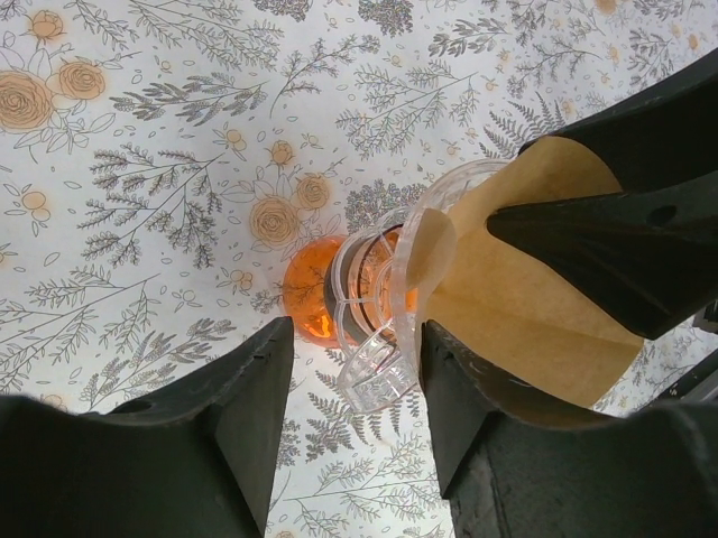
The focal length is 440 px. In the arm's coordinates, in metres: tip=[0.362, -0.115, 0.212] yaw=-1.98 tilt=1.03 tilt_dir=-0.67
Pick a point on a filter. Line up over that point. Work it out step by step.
Filter: at (527, 304)
Going straight down, the gripper lands at: (251, 324)
Offset right in the picture ~ 0.084 m
Offset up in the picture ~ 0.012 m
Picture right, in the arm's axes = (cos(yaw), sin(yaw)) = (cos(-1.98), sin(-1.98)) = (-0.398, -0.917)
Picture up, in the arm's axes = (-sin(yaw), cos(yaw)) = (0.917, -0.398)
Move = offset right * picture right + offset up * picture up = 0.084 * (-0.398, -0.917) + 0.012 * (0.917, -0.398) = (-0.022, -0.082) m
Target = tip + move = (0.362, -0.115) + (-0.022, -0.082) = (0.340, -0.197) m
Distance to move = sqrt((-0.022)**2 + (-0.082)**2) = 0.085 m
Already lined up (within 0.02 m)? 0.085 >= 0.02, so no
